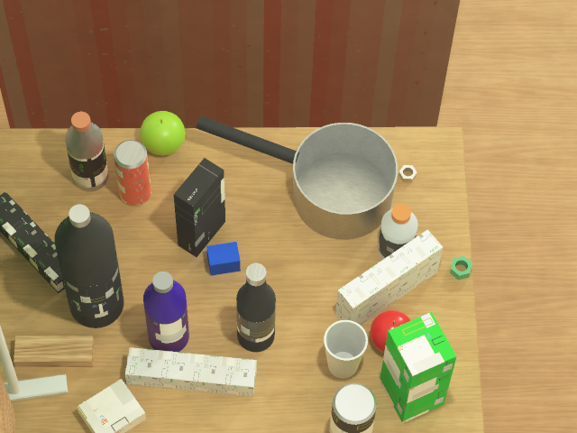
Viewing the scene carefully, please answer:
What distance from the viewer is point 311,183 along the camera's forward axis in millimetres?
2883

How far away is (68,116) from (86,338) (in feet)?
2.53

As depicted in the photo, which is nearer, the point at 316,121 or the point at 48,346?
the point at 48,346

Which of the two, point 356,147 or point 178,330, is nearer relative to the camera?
point 178,330

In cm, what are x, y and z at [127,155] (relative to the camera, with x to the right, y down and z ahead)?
(-25.6, -9.7, 275.3)

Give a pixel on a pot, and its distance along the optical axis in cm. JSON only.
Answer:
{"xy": [332, 175], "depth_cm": 289.1}

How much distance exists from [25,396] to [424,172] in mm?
758

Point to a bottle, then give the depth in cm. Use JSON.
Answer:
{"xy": [397, 230], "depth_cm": 273.0}

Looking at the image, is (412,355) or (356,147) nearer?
(412,355)

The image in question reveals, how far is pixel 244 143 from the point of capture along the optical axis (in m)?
2.80

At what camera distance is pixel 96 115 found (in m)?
3.38

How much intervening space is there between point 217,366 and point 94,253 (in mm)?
287

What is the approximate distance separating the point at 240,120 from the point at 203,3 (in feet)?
1.34

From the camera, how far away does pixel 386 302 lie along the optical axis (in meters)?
2.77

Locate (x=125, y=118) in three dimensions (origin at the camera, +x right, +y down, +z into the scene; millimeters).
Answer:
(-320, -192, 3394)

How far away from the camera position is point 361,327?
8.730ft

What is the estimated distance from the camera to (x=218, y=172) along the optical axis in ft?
8.83

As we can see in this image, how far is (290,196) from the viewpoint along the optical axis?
2.88 metres

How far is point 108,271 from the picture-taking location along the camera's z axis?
261.2cm
